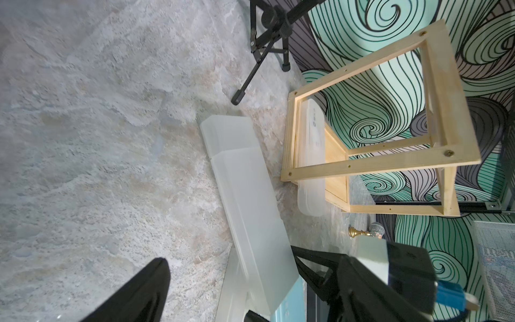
The gap from the gripper tips to the black stand @ (278, 20) is around 0.28 metres.
